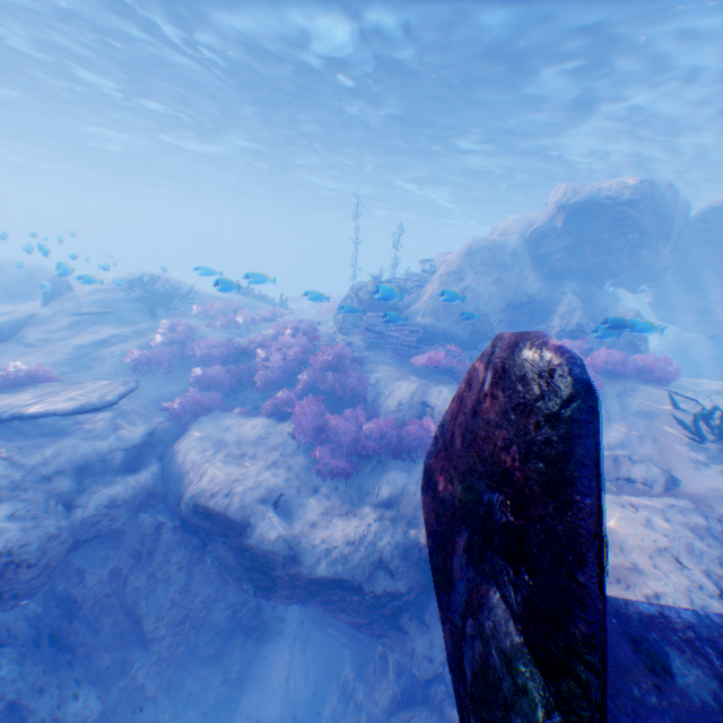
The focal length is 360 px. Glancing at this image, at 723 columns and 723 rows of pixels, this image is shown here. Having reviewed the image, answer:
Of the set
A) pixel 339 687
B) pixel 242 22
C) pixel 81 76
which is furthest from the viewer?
pixel 81 76

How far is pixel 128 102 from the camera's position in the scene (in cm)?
2120

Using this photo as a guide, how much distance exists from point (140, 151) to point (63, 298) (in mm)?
23179

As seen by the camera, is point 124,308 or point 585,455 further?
point 124,308

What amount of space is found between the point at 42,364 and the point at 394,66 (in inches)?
656

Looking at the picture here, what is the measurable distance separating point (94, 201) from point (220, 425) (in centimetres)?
7286

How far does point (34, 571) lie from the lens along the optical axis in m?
6.02

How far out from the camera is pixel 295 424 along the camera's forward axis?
942 centimetres

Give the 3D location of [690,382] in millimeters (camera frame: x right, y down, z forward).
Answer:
(9835, 624, 10797)

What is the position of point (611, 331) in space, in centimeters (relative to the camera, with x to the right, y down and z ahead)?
(595, -71, 860)

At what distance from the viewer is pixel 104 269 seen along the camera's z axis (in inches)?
562

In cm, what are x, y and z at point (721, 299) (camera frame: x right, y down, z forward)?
(1529, -262, 1536)

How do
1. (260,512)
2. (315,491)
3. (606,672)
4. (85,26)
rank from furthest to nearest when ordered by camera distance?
(85,26), (315,491), (260,512), (606,672)

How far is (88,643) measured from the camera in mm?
7504

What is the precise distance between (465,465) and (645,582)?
340cm

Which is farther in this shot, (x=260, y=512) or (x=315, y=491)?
(x=315, y=491)

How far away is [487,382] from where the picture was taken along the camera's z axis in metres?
2.42

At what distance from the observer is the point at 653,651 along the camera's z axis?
6.07 feet

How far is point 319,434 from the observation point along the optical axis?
9.40 m

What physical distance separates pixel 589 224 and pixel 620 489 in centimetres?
1136

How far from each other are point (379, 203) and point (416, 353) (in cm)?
3215

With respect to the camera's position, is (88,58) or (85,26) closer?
(85,26)

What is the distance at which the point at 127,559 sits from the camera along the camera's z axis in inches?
291
